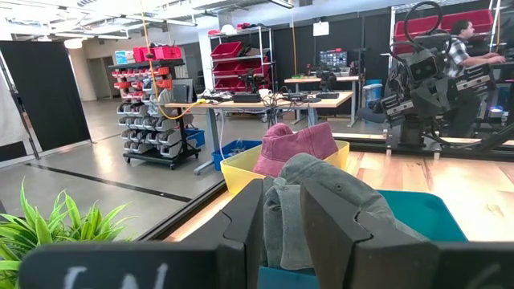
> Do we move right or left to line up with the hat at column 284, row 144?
To reach the hat at column 284, row 144, the hand has to go right.
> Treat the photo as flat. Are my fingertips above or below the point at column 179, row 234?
The fingertips appear above the point at column 179, row 234 in the photo.
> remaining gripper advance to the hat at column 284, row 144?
To be level with the hat at column 284, row 144, the gripper must still advance 38.7 centimeters.
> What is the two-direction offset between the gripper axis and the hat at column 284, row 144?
To center the hat at column 284, row 144 on the tool axis, the gripper moves 3.8 centimeters right and 11.4 centimeters down.
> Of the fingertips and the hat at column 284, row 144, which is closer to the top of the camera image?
The hat at column 284, row 144 is closer to the top edge than the fingertips.
